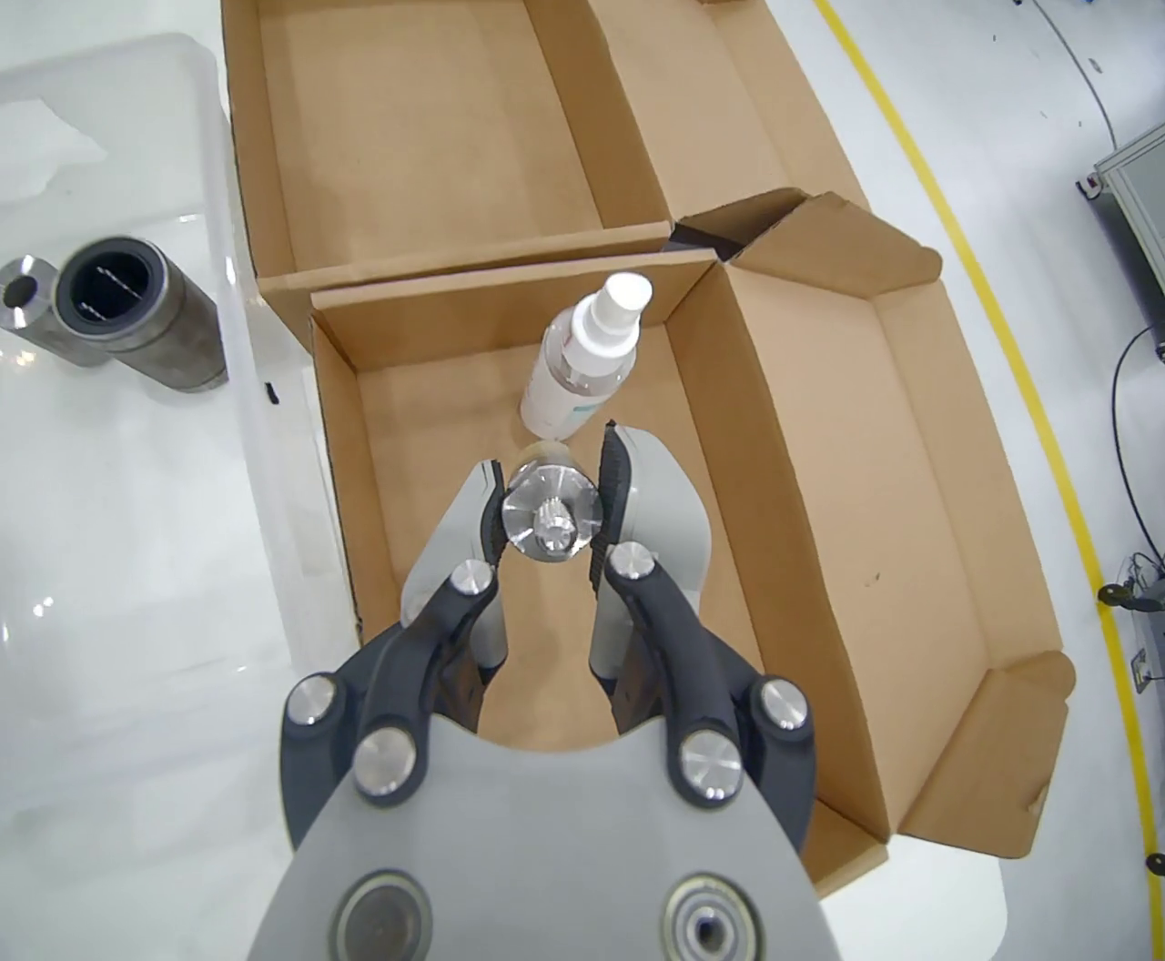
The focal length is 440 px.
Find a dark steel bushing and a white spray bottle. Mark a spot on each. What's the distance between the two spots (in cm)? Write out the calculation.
Dark steel bushing: at (136, 314), depth ≈ 17.4 cm
White spray bottle: at (583, 365), depth ≈ 16.9 cm
Difference across the image ≈ 19.1 cm
Depth difference = 17.4 - 16.9 = 0.5 cm
Straight-line distance = sqrt(difference across the image^2 + depth difference^2) = sqrt(19.1^2 + 0.5^2) = 19.1 cm
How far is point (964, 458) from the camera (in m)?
0.329
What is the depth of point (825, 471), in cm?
23.9
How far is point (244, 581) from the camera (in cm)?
22.8
